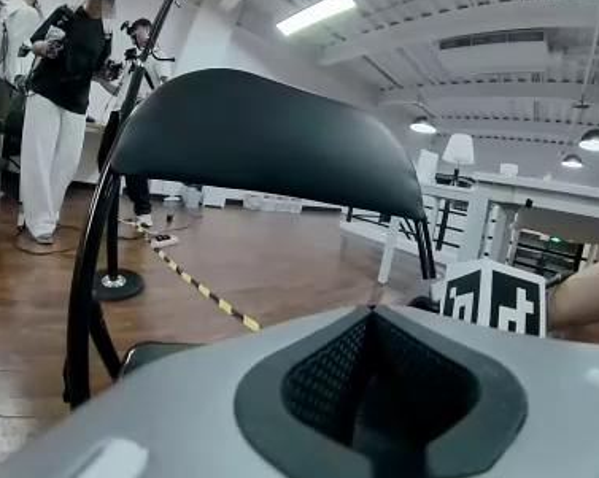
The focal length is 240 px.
distance from camera to the spot at <504, 194> (feet) = 1.7
which nearer the spot at <366, 43> vs the spot at <491, 248> = spot at <491, 248>
measured depth of the spot at <496, 161> (feet) = 11.6
camera proximity the spot at <277, 235> vs the spot at <221, 205> = spot at <277, 235>
lens-to-spot at <274, 216> distance (feet) = 11.1
